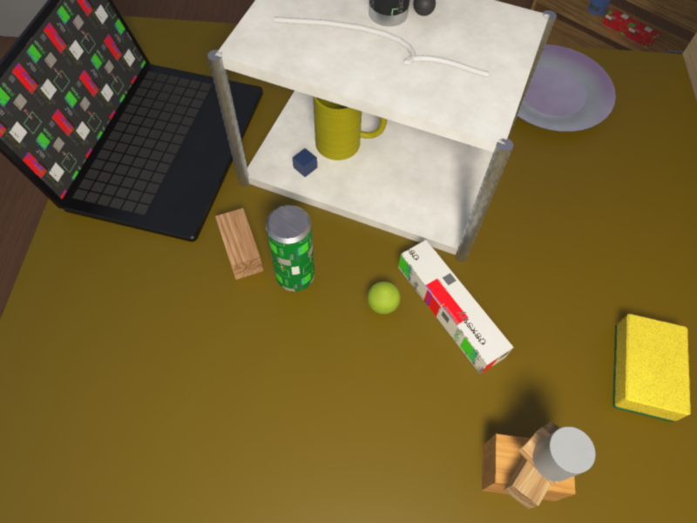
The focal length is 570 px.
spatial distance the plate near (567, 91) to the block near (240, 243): 60.2 centimetres
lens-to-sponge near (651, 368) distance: 68.6 centimetres
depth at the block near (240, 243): 75.7 centimetres
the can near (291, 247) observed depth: 66.2 centimetres
